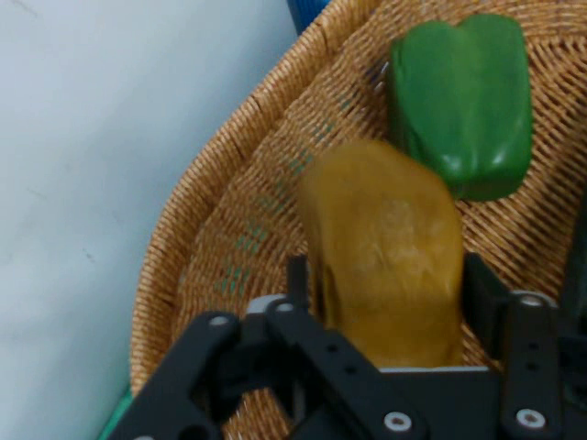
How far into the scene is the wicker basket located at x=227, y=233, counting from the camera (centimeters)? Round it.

It's 28 cm away.

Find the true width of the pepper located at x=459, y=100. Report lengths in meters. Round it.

Probably around 0.06 m.

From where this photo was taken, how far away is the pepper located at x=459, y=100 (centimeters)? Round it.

I'd estimate 24 cm.

